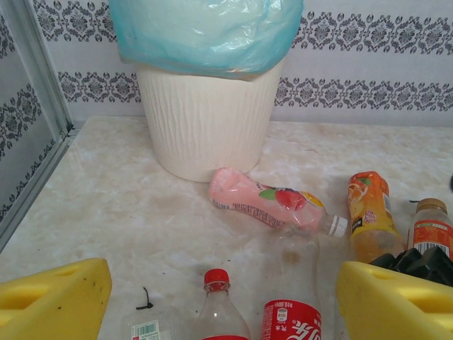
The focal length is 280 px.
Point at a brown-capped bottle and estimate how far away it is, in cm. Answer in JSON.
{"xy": [431, 237], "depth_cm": 36.8}
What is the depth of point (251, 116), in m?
0.41
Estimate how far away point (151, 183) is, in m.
0.50
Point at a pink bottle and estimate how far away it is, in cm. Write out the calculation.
Pixel: (262, 202)
Endpoints: (209, 184), (346, 227)
Span in pixels = sqrt((346 - 209)^2 + (227 - 184)^2) = 144 px
True span ≈ 20.6 cm
Depth = focal length * true span / span in pixels = 280 * 20.6 / 144 = 40.1 cm
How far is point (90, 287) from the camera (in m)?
0.08
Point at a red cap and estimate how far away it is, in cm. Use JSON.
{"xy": [216, 276], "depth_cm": 32.9}
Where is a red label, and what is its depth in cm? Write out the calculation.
Pixel: (291, 319)
Endpoints: (263, 319), (320, 319)
Span in pixels = 320 - 263 = 57 px
True span ≈ 5.9 cm
Depth = focal length * true span / span in pixels = 280 * 5.9 / 57 = 29.0 cm
